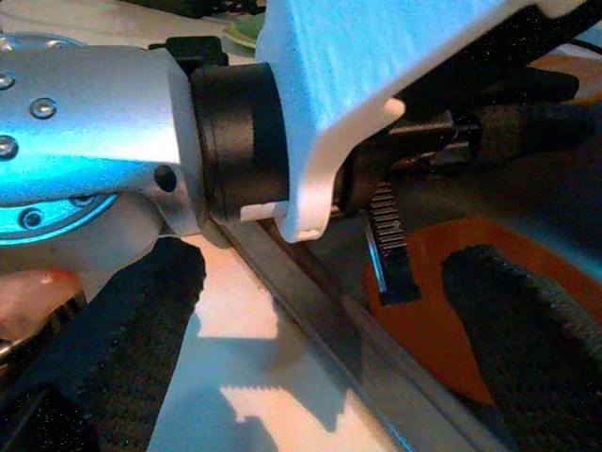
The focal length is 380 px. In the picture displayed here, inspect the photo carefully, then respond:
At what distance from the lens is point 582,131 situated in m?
0.12

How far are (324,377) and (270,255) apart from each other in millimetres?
64

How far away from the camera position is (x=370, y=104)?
0.233 feet

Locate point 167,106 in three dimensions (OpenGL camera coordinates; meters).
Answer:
(-0.030, 0.025, -0.083)

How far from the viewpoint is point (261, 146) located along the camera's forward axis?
0.09 meters

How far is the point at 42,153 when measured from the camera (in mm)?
77

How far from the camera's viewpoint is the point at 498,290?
3.10 inches

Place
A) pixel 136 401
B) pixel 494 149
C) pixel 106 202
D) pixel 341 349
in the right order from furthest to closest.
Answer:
pixel 341 349 > pixel 494 149 > pixel 106 202 > pixel 136 401

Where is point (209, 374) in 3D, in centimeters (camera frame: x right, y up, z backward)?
(-3.5, -5.8, -14.1)

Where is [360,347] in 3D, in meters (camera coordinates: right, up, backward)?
(0.023, -0.050, -0.148)

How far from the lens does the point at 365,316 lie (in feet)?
0.52

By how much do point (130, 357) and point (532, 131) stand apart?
0.13 m

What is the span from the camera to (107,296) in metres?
0.07

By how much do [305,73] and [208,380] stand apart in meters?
0.12

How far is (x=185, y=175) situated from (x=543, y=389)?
0.08 meters

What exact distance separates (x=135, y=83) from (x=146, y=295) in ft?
0.16

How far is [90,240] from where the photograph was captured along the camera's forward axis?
0.09m

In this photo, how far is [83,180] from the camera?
0.08 meters

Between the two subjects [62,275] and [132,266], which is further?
[62,275]

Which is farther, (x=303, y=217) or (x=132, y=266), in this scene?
(x=303, y=217)

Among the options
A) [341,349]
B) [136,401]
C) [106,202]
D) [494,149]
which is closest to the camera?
[136,401]

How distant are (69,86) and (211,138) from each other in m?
0.03
